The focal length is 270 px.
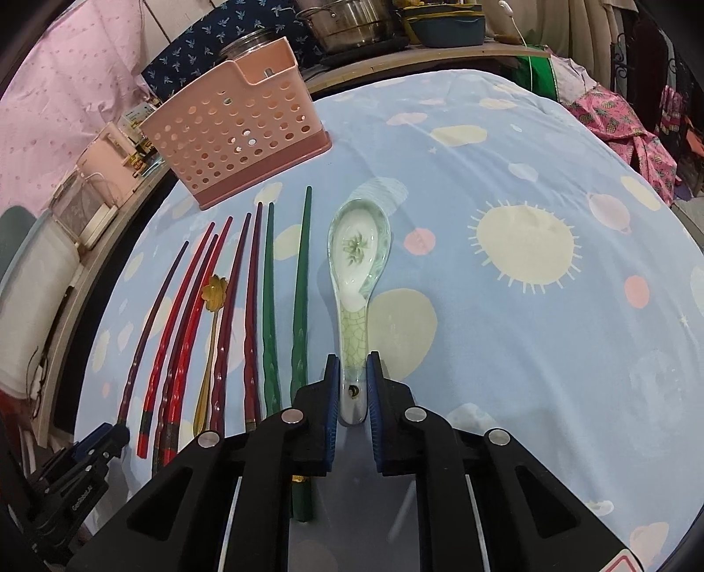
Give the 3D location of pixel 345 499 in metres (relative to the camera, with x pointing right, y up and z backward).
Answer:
(-0.004, -0.086, -0.092)

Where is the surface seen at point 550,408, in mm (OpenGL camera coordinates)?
(82, -47, -84)

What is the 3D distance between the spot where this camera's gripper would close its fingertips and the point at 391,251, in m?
0.070

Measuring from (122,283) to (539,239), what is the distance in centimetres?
47.8

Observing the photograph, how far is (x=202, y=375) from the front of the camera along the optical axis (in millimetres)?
154

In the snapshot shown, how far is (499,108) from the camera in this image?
0.224 metres

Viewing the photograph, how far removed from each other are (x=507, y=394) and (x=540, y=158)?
18.5 centimetres

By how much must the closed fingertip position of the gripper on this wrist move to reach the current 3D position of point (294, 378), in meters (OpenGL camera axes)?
(-0.031, -0.004, 0.000)

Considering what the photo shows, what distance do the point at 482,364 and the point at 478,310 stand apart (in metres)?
0.027

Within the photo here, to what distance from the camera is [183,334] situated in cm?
18.1

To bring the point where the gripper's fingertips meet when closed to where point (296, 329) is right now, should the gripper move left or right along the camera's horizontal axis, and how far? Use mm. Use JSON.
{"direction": "left", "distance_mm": 32}

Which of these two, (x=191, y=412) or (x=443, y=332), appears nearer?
(x=443, y=332)

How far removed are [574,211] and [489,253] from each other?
7.6cm

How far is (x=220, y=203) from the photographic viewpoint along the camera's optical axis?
28.5 centimetres

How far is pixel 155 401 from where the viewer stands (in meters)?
0.156

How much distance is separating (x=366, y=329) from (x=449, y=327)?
0.040 m

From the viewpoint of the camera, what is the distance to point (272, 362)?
138mm

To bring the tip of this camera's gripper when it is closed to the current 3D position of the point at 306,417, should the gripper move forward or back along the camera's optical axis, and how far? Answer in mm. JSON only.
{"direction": "back", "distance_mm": 53}

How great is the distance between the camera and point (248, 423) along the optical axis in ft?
0.402

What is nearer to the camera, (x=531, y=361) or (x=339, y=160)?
(x=531, y=361)

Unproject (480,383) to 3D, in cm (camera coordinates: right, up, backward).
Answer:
(5.3, -3.7, -10.2)

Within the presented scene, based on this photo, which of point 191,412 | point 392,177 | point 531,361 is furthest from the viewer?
point 392,177

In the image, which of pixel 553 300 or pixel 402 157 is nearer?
pixel 553 300

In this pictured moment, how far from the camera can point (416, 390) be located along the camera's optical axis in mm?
110

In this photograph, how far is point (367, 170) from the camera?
212 mm

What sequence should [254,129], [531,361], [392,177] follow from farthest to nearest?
[254,129], [392,177], [531,361]

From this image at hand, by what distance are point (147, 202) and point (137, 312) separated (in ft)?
1.498
